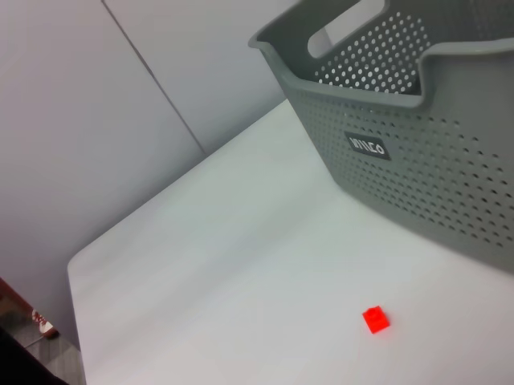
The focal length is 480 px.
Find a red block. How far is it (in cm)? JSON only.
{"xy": [374, 319], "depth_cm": 38.9}
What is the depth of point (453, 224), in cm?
37.5
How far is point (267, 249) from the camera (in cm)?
55.3
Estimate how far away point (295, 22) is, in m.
0.54
